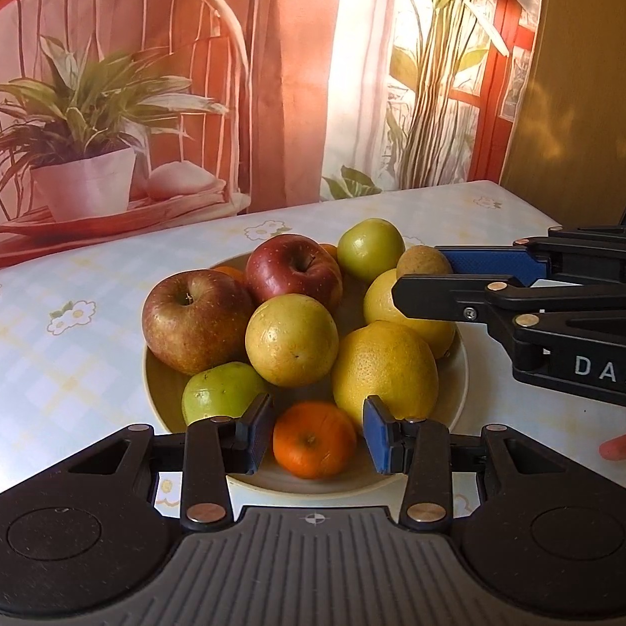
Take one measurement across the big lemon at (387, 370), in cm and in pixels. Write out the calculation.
Actual size ≈ 5.3 cm
Endpoints: (332, 376), (437, 366)
Apparent size = √((437 - 332)² + (376 - 366)²) = 105 px
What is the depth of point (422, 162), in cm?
57.0
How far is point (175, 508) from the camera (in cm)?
16.2
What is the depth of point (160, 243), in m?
0.340
